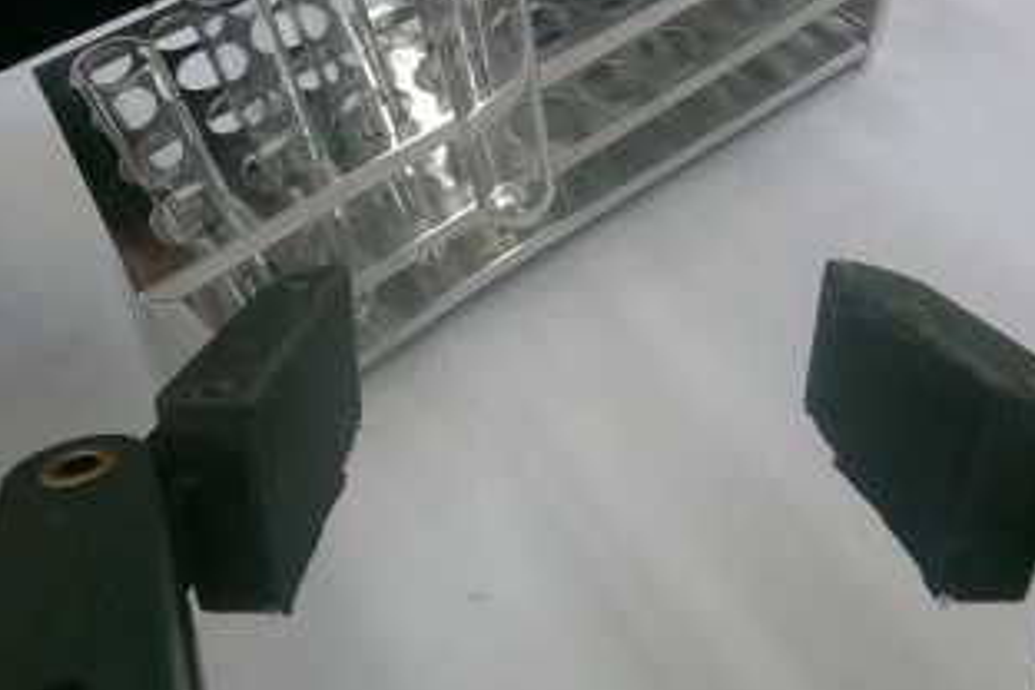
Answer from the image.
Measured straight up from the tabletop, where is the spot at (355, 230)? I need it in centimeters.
4.6 cm
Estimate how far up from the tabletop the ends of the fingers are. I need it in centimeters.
8.3 cm
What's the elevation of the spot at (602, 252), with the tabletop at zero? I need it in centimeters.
0.0 cm
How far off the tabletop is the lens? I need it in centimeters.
18.1 cm
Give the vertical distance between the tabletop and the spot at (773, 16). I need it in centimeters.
4.2 cm
